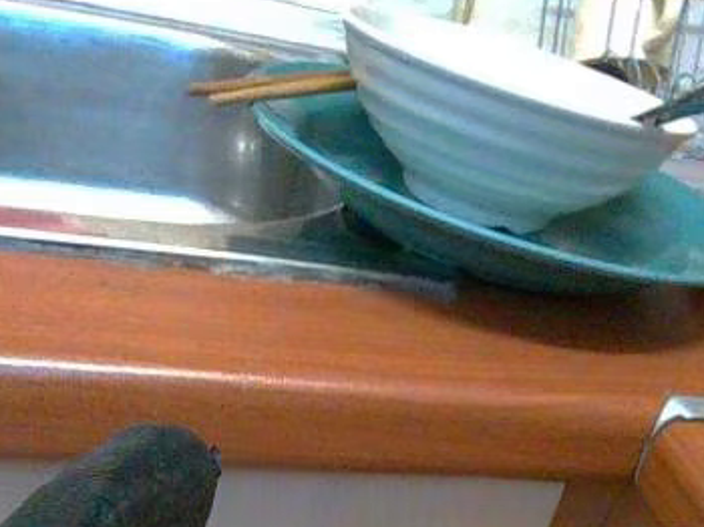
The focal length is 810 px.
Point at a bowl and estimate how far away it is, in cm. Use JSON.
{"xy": [509, 135], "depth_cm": 29.7}
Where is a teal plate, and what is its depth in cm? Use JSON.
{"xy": [658, 236], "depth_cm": 37.4}
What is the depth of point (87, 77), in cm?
60.9
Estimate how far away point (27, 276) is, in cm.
25.9
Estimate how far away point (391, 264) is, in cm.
31.4
